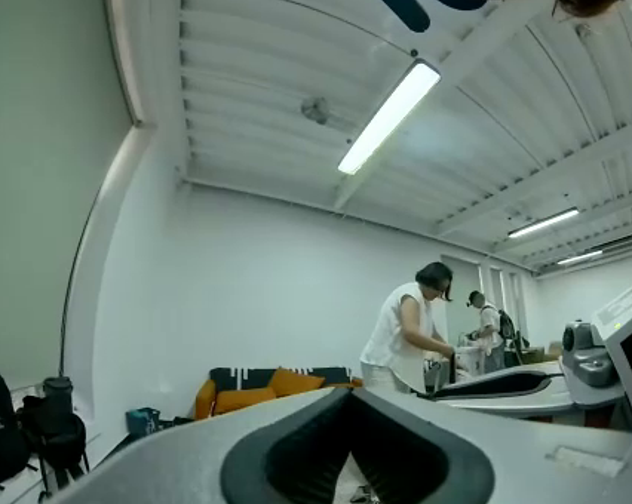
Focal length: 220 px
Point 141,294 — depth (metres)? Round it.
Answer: 1.78
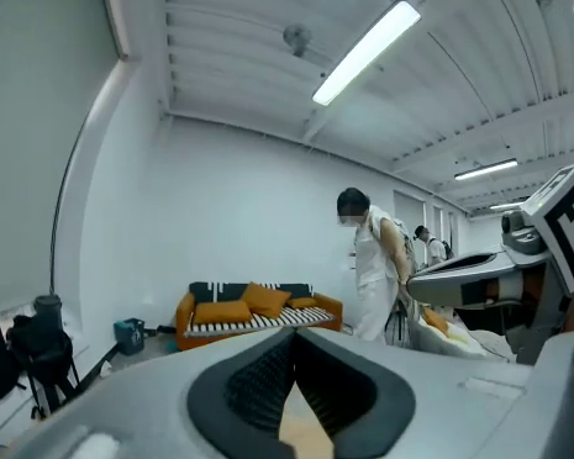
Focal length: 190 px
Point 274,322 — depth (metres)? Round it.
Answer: 1.73
